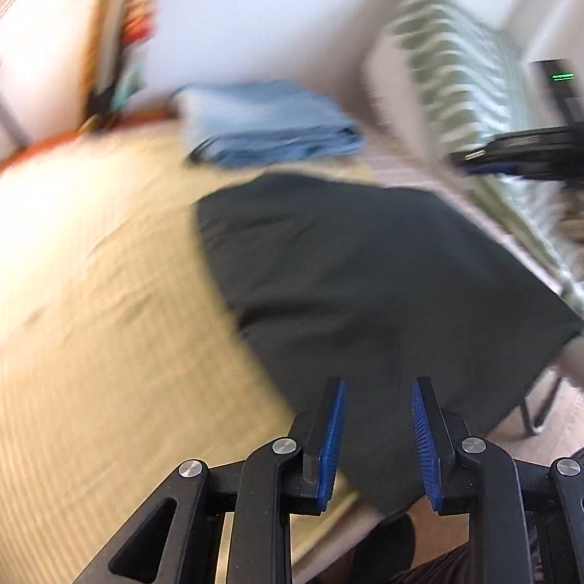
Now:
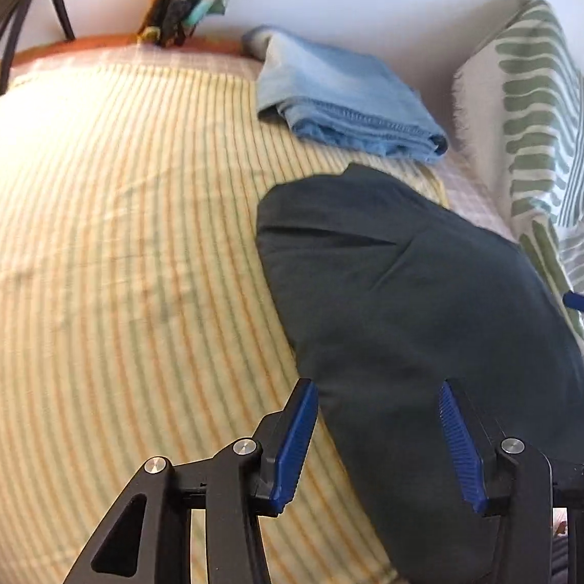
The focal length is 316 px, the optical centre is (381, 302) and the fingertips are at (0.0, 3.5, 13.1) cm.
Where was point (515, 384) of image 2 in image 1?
[443, 299]
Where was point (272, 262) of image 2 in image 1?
[209, 260]
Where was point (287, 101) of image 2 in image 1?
[205, 142]
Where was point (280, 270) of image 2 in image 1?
[212, 262]
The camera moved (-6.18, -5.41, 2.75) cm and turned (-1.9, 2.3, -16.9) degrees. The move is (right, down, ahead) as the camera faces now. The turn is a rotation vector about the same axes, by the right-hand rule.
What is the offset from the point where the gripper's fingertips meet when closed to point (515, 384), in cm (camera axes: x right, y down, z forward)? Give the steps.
In image 1: (443, 299)
Lens distortion: too large to triangulate
Depth by eye ≈ 20.5 cm
Right of the camera ≈ 9.5 cm
Down from the camera ≈ 5.8 cm
Offset = (right, down, depth) - fingertips = (9.5, 5.8, 20.5) - (0.0, 3.5, 13.1) = (9.5, 2.3, 7.4) cm
If I closed now, would that point be between the fingertips? no
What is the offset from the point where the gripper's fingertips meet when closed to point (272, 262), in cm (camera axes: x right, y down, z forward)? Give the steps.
In image 1: (209, 260)
Lens distortion: too large to triangulate
Depth by eye ≈ 17.9 cm
Right of the camera ≈ -6.4 cm
Down from the camera ≈ -2.4 cm
Offset = (right, down, depth) - fingertips = (-6.4, -2.4, 17.9) - (0.0, 3.5, 13.1) = (-6.4, -5.9, 4.8) cm
If I closed now, would that point be between the fingertips? no
